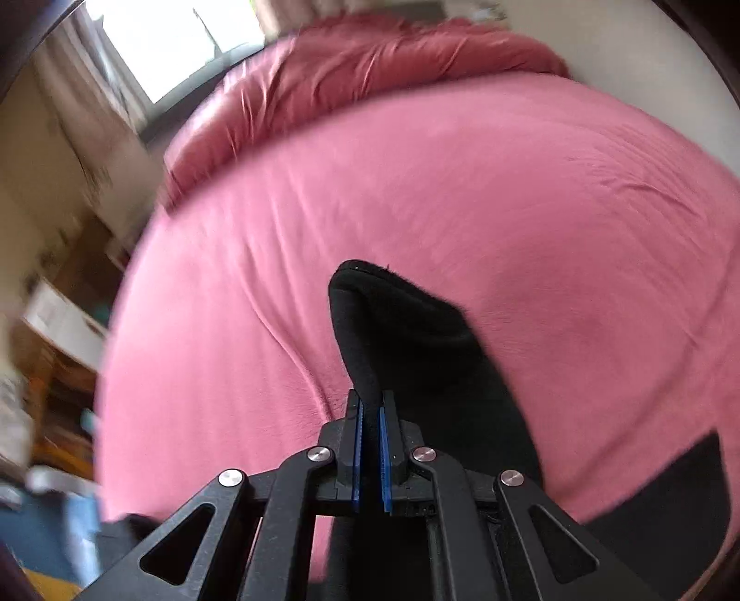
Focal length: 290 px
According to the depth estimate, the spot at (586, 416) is 15.2 cm from the camera.
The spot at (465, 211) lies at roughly 28.7 cm from the camera.
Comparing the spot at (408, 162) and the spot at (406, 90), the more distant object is the spot at (406, 90).
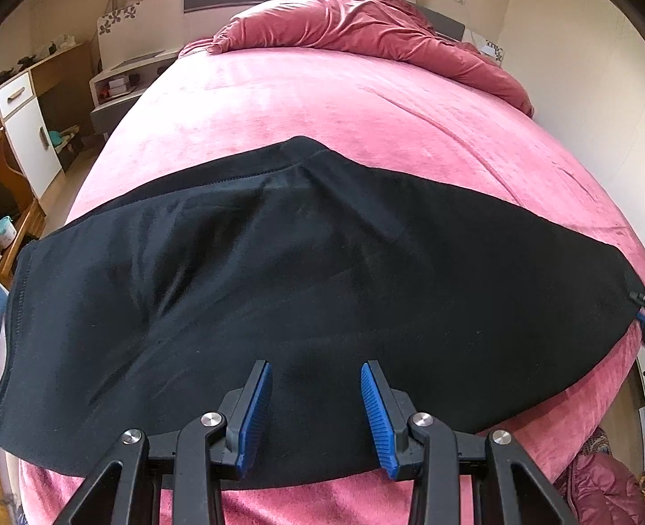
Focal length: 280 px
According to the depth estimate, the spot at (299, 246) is 18.8 cm from the camera.
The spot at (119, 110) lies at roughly 99.2 cm from the camera.
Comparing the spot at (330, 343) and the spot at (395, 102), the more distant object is the spot at (395, 102).
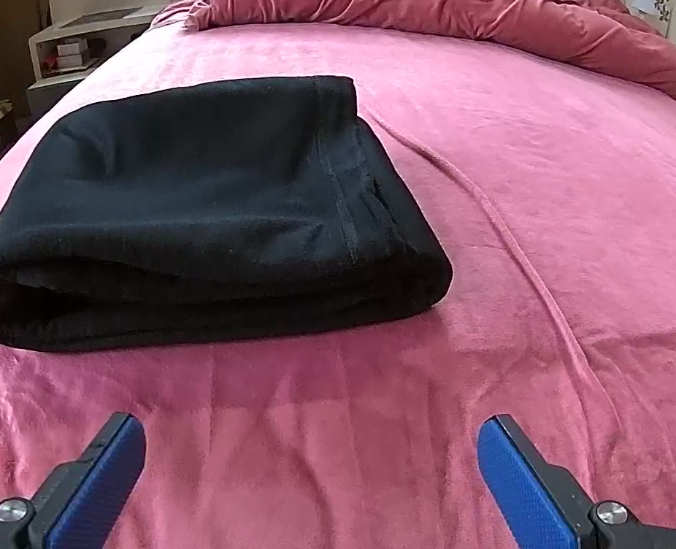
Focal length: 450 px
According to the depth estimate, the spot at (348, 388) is 23.1 cm from the camera.
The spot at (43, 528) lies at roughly 5.8 cm from the camera.
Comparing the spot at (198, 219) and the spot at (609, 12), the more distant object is the spot at (609, 12).
